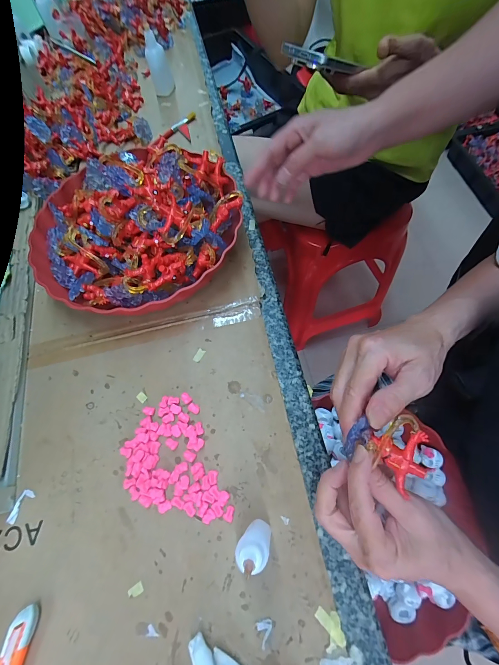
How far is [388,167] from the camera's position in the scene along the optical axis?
0.531 meters

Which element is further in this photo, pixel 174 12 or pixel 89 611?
pixel 174 12

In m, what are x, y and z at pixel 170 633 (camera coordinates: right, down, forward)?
(-0.062, 0.237, 0.235)

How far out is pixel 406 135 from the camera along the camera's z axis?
303mm

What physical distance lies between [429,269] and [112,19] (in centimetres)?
110.5

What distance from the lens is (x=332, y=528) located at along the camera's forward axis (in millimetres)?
223

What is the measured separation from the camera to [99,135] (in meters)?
0.473

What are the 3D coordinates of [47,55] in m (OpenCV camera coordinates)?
(-0.357, -0.490, 0.527)

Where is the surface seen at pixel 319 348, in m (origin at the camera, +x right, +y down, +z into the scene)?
(0.249, 0.056, 1.063)

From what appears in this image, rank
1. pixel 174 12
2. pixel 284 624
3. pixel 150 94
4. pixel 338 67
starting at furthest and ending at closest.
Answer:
pixel 174 12
pixel 150 94
pixel 338 67
pixel 284 624

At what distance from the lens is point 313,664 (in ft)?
0.728

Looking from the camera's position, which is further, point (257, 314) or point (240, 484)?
point (257, 314)

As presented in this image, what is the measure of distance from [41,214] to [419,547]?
1.633 feet

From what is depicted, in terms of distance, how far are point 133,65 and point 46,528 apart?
72.5 centimetres

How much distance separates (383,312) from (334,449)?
87.3 centimetres

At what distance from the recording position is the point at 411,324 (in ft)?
0.876

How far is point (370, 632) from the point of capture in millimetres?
235

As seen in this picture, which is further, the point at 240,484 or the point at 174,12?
the point at 174,12

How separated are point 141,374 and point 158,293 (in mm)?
93

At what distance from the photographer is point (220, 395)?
1.013 ft

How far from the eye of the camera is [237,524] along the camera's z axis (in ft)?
0.860

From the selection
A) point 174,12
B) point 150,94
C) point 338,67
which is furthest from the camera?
point 174,12

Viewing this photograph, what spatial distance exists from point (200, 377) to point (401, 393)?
0.191m
